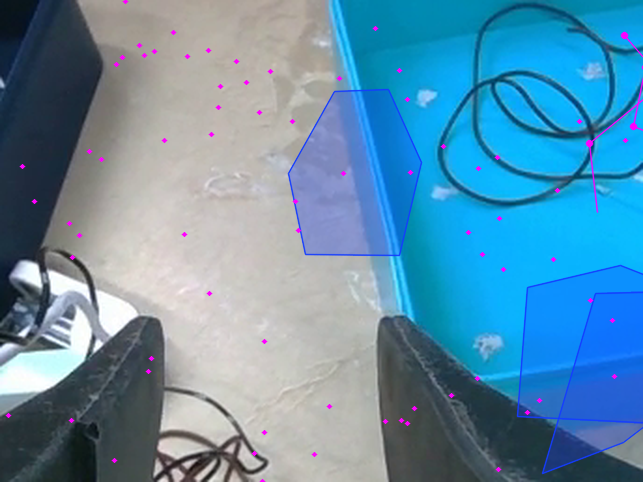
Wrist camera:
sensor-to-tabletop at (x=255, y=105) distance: 36.5 cm.
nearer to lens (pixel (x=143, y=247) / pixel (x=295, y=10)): Pixel (x=143, y=247).
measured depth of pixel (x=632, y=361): 23.3 cm.
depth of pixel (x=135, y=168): 35.2 cm.
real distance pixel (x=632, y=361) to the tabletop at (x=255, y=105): 20.0 cm.
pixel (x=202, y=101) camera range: 36.8 cm.
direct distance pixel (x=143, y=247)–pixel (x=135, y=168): 4.1 cm.
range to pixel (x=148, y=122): 36.4 cm.
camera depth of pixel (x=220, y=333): 30.8 cm.
